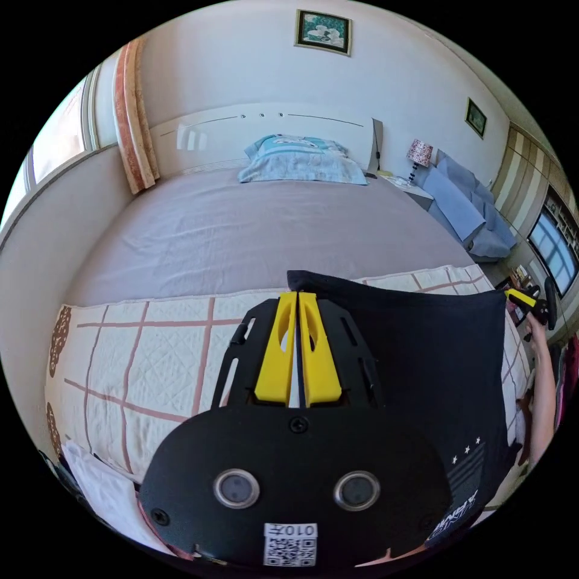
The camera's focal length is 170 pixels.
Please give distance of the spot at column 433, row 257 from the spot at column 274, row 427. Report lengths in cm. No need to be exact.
Roughly 75 cm in a straight line.

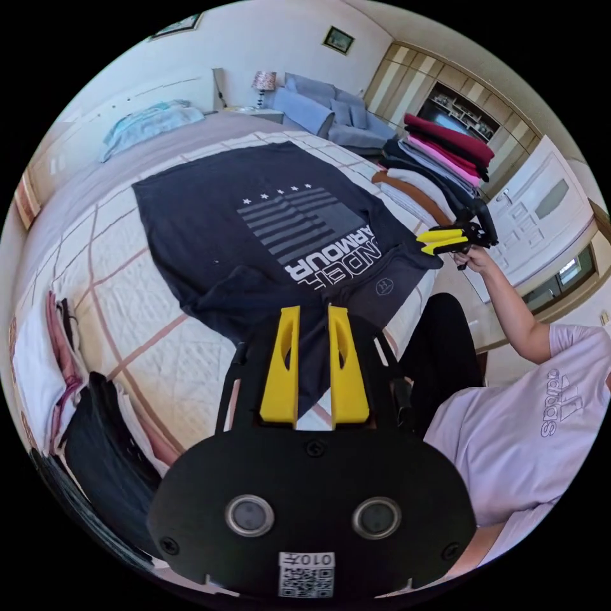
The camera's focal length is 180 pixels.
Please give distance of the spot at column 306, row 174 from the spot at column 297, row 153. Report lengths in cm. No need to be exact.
Roughly 20 cm in a straight line.

